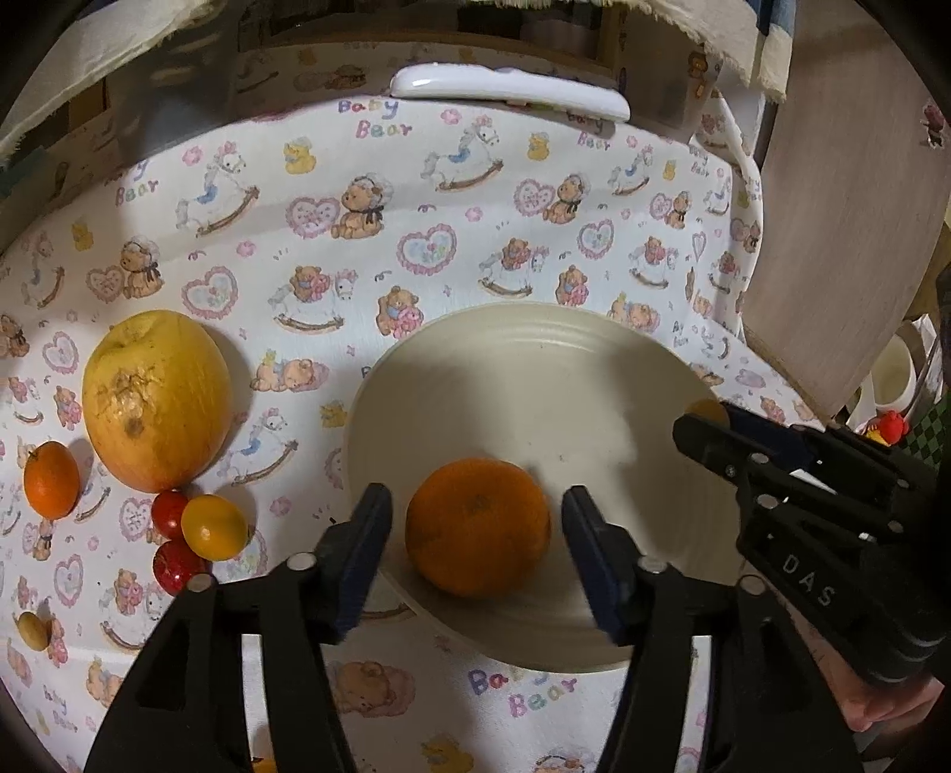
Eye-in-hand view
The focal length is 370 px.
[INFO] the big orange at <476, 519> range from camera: 102 millimeters
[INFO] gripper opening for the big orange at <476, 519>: 44 millimeters
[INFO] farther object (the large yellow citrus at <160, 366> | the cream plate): the cream plate
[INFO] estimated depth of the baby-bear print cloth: 168 millimeters
